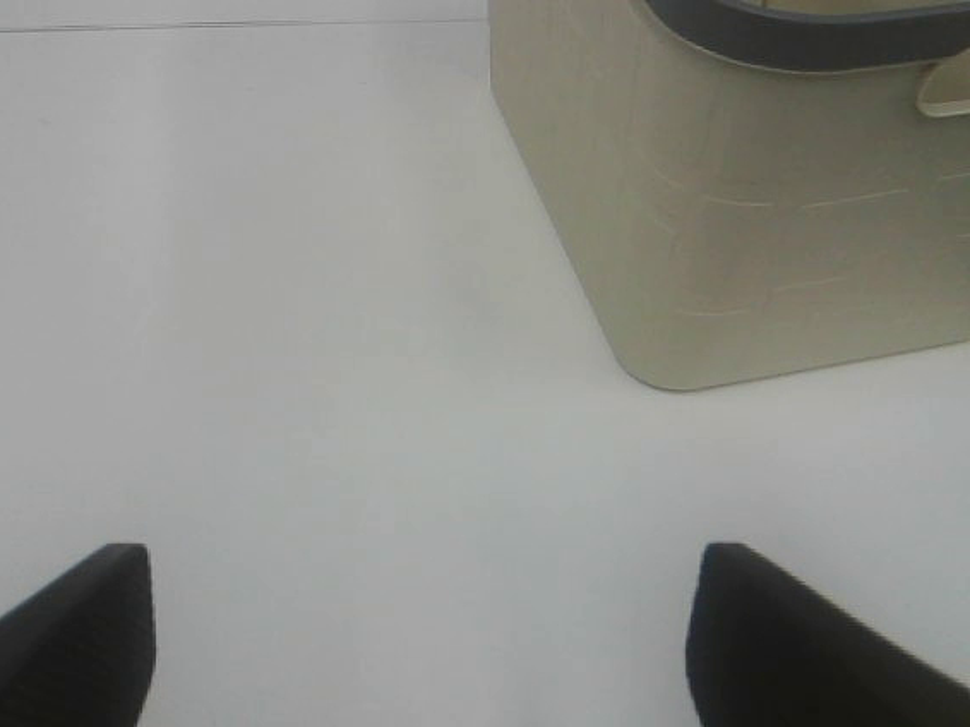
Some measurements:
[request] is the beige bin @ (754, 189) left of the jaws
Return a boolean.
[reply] false
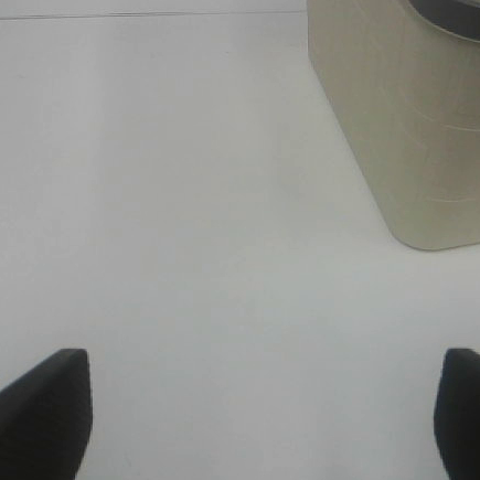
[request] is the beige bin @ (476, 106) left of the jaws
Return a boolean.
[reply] false
